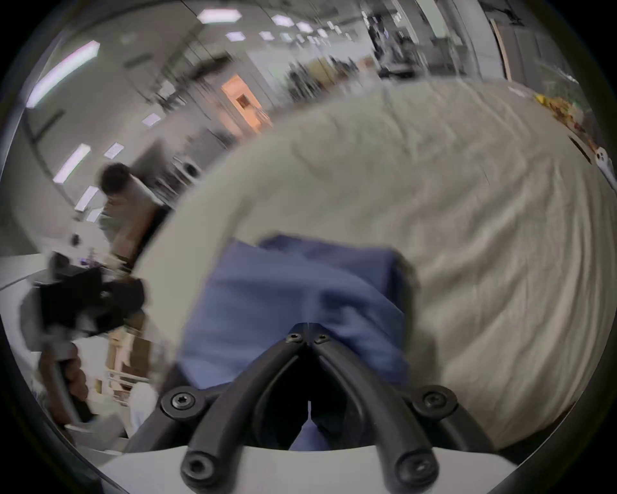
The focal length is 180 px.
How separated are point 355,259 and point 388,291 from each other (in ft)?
0.128

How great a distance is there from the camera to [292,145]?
0.419 metres

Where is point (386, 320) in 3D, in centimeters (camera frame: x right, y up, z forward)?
(5.3, -5.0, 11.1)

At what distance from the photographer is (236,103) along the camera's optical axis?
5.325 m

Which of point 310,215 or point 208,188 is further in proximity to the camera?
point 208,188

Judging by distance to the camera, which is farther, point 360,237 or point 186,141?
point 186,141

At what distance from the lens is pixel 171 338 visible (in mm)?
237

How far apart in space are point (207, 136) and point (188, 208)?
2.349 m

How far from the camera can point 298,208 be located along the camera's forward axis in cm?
25.3

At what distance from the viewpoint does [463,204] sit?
0.140 m

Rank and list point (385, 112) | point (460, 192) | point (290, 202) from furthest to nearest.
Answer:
point (385, 112)
point (290, 202)
point (460, 192)

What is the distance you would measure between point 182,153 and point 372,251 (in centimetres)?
294.1

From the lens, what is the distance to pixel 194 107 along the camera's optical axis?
4.969m

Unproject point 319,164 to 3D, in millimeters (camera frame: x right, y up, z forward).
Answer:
(19, 145, 300)

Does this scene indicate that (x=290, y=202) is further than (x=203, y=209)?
No

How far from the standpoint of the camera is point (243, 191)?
393 mm

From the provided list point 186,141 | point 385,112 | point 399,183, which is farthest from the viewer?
point 186,141

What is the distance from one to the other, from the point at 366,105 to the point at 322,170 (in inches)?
13.18

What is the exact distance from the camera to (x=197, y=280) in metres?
0.282

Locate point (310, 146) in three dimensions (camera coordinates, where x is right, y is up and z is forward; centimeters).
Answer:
(0.5, 22.1, 36.4)

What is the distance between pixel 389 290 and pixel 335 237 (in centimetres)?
8.5

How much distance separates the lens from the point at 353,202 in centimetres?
21.1

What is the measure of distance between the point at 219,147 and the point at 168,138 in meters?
4.979
